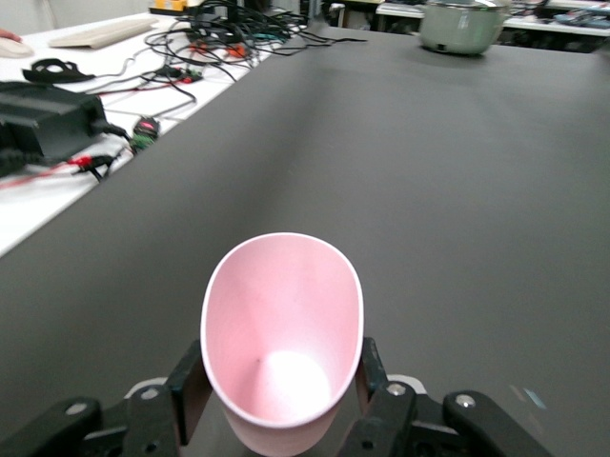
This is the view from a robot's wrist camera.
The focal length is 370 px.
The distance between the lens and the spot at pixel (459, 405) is 10.5cm.
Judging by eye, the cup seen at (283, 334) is 18.7cm from the camera.
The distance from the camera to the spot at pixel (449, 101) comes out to 78.8cm.
